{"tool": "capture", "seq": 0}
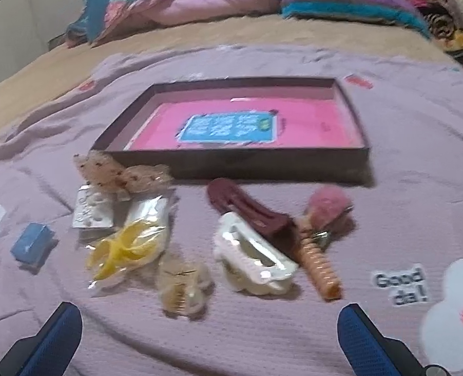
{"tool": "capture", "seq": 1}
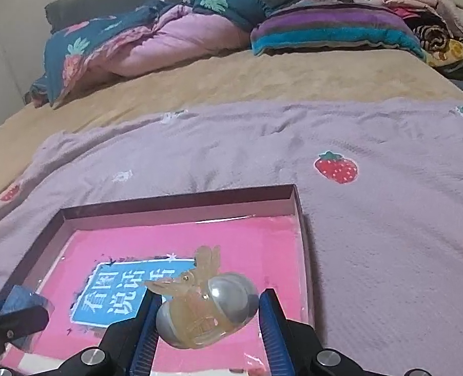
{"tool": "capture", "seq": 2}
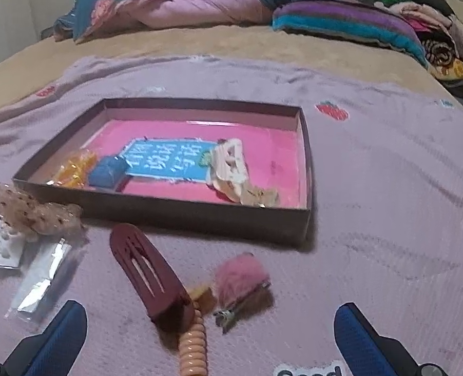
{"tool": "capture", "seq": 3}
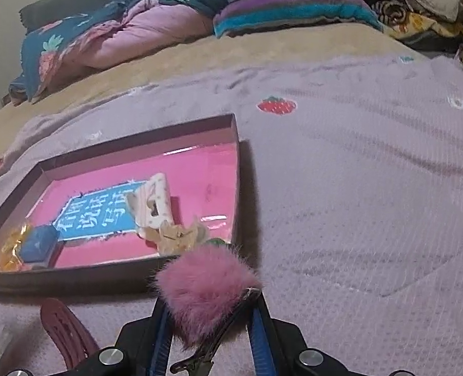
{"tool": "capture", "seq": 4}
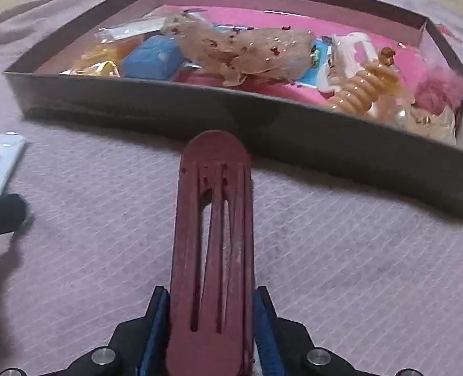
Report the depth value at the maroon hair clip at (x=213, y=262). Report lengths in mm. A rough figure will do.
Its depth is about 113mm.
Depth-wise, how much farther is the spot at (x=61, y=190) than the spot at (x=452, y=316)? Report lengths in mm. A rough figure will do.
43mm, approximately.
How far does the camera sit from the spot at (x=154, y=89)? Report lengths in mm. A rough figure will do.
Depth: 140mm.
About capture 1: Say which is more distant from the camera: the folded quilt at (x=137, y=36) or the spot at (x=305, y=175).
The folded quilt at (x=137, y=36) is further away.
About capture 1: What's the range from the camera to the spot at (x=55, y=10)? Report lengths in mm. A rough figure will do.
Roughly 1817mm from the viewpoint.
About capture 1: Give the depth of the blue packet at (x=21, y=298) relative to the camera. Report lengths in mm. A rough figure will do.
Approximately 179mm.
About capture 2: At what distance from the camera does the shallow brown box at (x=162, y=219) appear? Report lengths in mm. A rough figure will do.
It's 270mm away.
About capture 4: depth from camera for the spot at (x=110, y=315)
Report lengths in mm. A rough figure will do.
The depth is 107mm.
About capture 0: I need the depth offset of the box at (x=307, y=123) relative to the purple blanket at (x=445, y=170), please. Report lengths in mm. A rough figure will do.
by 108mm
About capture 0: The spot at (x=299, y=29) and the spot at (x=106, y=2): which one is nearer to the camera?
The spot at (x=299, y=29) is closest.
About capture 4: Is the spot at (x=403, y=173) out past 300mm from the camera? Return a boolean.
False
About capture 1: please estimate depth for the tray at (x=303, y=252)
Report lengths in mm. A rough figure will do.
I'd say 261mm.
